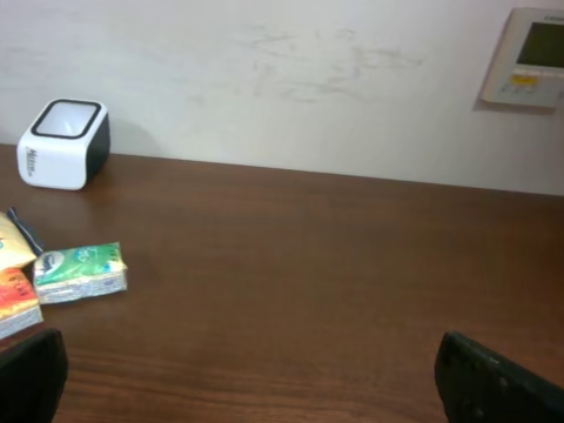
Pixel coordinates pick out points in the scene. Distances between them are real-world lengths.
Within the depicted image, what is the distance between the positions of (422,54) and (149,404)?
561mm

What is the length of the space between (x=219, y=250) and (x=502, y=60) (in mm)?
493

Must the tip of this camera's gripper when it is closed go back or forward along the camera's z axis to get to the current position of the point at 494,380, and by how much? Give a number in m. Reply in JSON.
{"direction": "back", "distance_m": 0.018}

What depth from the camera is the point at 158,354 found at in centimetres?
28.7

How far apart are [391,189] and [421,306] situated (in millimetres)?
275

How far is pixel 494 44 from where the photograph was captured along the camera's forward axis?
0.57 m

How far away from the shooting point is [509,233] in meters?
0.55

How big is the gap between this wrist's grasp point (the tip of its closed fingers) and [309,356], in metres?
0.23

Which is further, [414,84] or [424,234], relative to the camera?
[414,84]

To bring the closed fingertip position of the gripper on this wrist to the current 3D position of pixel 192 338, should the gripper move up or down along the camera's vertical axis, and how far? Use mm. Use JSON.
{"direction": "down", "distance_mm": 69}

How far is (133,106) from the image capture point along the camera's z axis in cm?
57.7

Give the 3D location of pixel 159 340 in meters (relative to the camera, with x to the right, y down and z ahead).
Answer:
(-0.099, 0.103, 0.299)

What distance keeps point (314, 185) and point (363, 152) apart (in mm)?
107

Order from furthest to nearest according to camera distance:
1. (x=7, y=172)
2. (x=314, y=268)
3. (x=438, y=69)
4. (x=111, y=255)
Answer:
(x=438, y=69) > (x=7, y=172) > (x=314, y=268) > (x=111, y=255)

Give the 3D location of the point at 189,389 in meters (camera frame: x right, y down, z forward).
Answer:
(-0.066, 0.127, 0.266)

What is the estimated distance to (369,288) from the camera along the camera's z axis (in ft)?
1.30

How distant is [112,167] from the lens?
0.56m

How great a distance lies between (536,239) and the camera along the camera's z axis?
0.54 meters

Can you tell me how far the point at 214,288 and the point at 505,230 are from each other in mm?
420

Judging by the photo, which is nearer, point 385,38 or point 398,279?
point 398,279

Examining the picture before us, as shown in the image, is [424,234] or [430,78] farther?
[430,78]

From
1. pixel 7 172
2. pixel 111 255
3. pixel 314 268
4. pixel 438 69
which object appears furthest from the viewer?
pixel 438 69

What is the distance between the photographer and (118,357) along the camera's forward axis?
0.28 m

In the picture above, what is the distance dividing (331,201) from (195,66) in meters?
0.28

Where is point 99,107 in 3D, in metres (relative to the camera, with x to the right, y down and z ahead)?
(-0.262, -0.149, 0.524)

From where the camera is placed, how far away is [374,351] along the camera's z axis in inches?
12.72

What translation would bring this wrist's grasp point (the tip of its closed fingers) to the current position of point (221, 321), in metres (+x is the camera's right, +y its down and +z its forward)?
(-0.044, 0.060, 0.232)
